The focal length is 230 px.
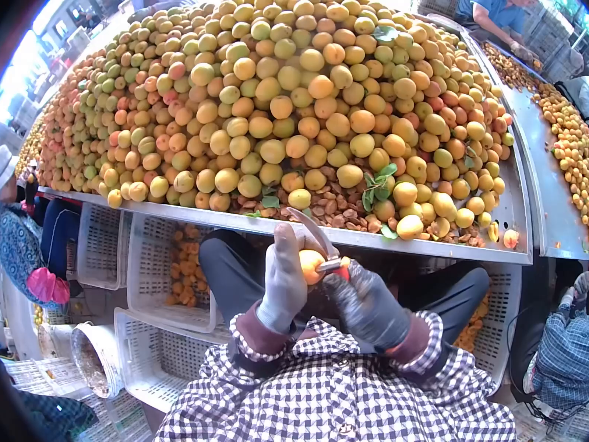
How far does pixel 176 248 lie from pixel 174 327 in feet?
1.31

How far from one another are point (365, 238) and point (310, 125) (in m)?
0.23

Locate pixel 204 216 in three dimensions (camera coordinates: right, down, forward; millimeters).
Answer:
(-176, -9, 417)

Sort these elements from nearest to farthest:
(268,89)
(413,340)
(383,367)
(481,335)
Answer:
1. (413,340)
2. (383,367)
3. (268,89)
4. (481,335)

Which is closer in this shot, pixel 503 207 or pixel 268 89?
pixel 268 89

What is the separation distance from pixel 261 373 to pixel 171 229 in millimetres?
790

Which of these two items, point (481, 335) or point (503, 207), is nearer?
point (503, 207)

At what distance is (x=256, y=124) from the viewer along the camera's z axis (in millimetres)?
387

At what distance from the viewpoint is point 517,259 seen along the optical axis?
32.4cm

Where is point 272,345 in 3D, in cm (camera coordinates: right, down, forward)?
(-3.0, 15.1, 24.6)

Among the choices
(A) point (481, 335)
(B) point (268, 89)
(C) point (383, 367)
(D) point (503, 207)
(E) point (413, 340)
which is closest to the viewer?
(E) point (413, 340)

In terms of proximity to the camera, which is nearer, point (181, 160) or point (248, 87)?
point (248, 87)

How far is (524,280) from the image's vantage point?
44.7 centimetres

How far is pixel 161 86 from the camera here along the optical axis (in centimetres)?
39.4

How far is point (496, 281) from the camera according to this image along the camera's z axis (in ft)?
1.99

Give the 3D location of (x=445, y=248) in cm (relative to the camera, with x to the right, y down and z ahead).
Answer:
(28.1, 5.1, 35.3)

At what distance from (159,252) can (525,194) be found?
1.23m

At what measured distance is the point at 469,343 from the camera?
606 millimetres

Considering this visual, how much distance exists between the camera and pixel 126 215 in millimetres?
687

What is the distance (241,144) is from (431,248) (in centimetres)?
39.9

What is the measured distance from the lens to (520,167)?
0.38m

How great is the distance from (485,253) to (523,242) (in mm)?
202

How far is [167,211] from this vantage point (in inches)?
16.81
